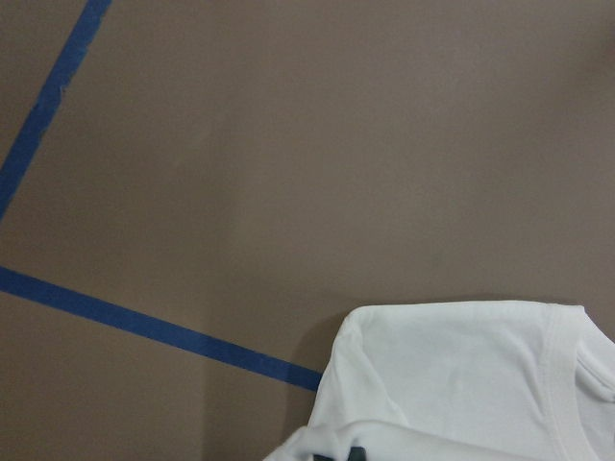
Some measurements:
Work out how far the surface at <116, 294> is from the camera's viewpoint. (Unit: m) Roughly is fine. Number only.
0.21

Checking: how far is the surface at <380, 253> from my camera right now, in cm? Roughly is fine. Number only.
25

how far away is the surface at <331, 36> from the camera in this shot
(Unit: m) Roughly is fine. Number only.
0.26

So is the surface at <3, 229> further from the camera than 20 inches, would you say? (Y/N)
N

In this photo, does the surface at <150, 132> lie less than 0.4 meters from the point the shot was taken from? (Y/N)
Y

